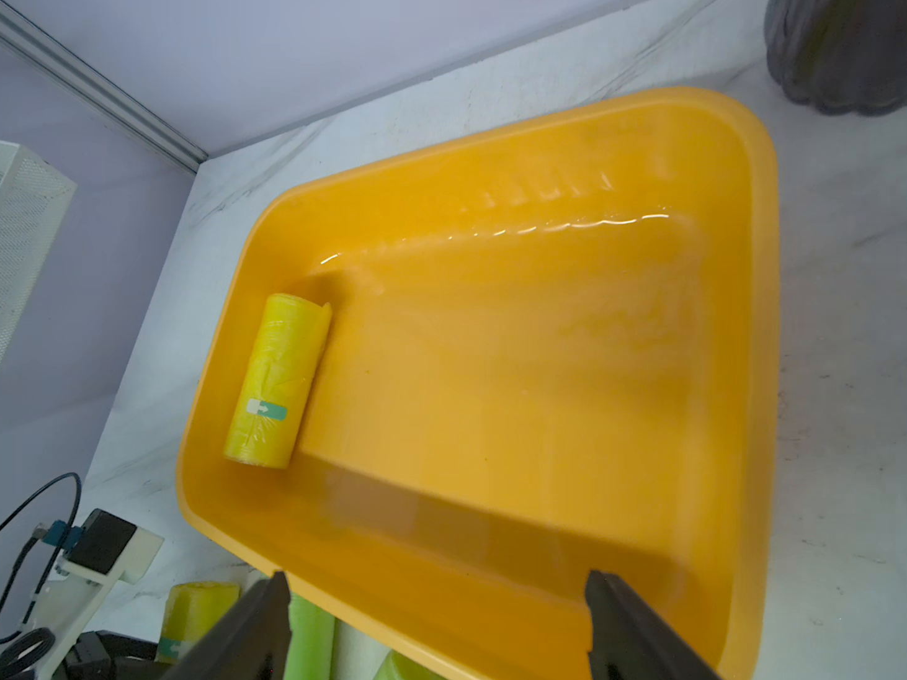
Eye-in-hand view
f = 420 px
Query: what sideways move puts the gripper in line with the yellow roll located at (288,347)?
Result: left: 4.6 in
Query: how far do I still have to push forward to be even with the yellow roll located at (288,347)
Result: about 9.5 in
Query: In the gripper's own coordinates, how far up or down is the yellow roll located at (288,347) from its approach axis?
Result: down: 2.1 in
